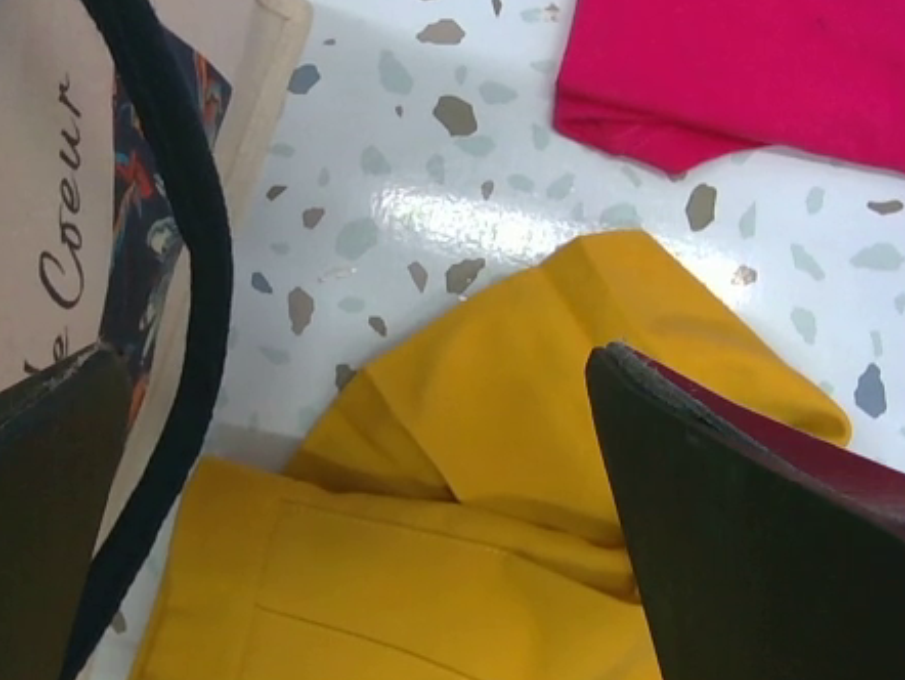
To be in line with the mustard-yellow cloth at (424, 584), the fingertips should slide 2.5 centimeters right.
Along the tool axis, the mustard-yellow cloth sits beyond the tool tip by 1.9 centimeters.
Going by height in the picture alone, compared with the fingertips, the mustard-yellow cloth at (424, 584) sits lower.
